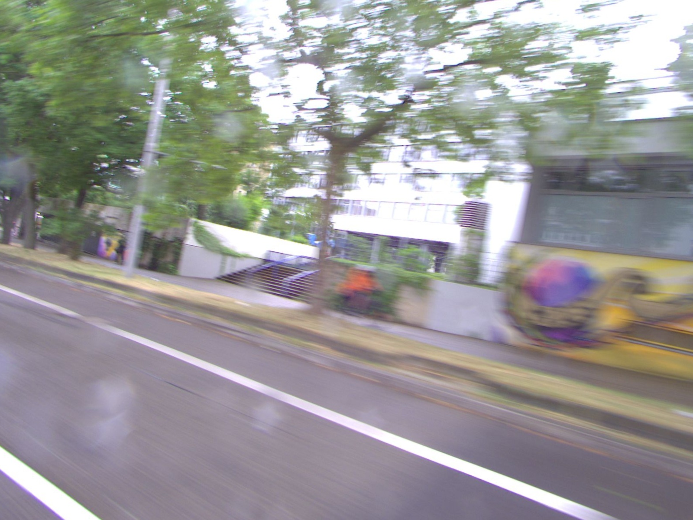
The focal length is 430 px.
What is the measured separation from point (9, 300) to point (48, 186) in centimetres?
2033

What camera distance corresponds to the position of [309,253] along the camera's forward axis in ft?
104

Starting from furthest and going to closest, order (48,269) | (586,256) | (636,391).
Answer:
(48,269) → (586,256) → (636,391)

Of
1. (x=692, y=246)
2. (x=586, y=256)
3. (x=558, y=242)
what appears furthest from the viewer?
(x=558, y=242)

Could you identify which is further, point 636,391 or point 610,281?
point 610,281

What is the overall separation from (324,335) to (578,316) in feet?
26.0

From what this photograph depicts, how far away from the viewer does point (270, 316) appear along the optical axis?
8821mm

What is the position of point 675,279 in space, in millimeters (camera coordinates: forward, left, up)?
(10450, -8218, -477)

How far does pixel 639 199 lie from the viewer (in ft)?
37.6

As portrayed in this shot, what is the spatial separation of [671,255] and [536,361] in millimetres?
4549

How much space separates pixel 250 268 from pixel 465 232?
51.2 feet

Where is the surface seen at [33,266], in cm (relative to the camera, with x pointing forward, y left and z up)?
(1487, 1069, -23)

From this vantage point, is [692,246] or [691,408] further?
[692,246]

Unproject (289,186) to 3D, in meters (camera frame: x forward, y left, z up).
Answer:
(12.99, 1.70, 2.13)

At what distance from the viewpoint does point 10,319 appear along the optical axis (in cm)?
691

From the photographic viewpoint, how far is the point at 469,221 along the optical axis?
17447 mm

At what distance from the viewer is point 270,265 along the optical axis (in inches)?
991

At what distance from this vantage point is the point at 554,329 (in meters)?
12.2

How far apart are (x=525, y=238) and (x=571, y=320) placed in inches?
108

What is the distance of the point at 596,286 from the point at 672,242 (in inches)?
80.6

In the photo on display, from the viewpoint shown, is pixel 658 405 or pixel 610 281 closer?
pixel 658 405

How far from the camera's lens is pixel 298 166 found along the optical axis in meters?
15.2

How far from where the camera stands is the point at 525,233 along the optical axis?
1321cm
